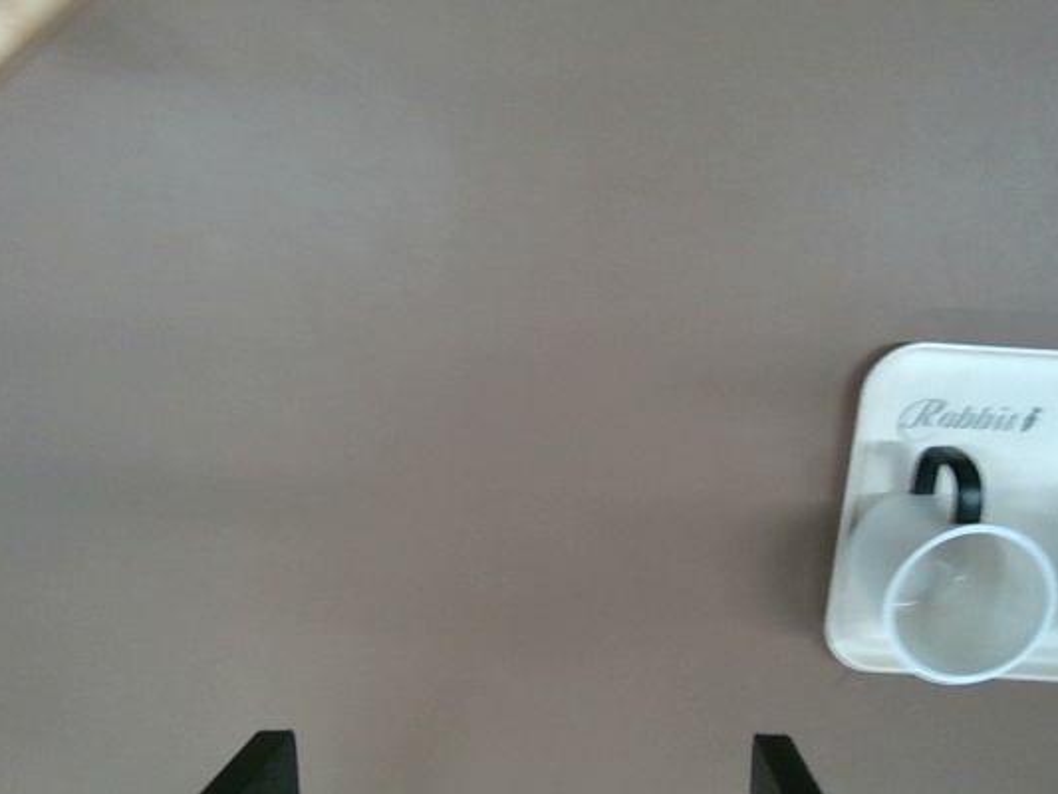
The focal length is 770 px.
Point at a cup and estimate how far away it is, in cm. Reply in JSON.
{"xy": [959, 586], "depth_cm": 50.8}
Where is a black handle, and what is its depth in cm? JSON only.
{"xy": [969, 497], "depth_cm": 41.8}
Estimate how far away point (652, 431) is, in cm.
49.0
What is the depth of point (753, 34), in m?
0.428
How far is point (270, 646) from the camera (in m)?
0.537
